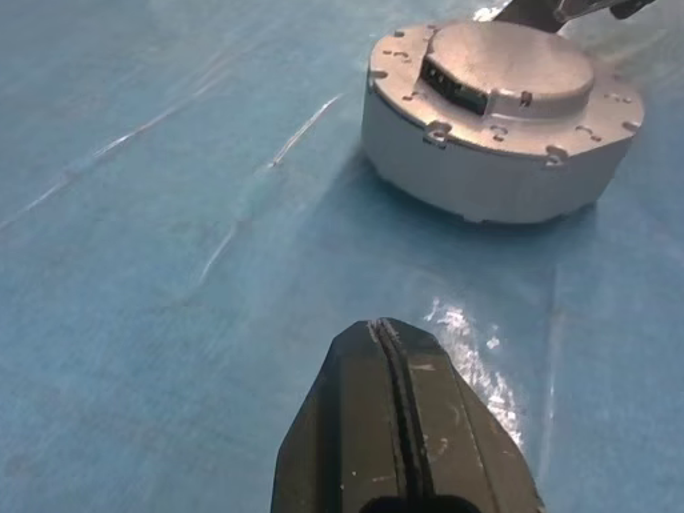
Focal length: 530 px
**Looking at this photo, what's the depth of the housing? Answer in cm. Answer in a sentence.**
The depth is 16.3 centimeters.

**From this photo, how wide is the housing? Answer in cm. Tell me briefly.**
About 8.9 centimeters, judging by the image.

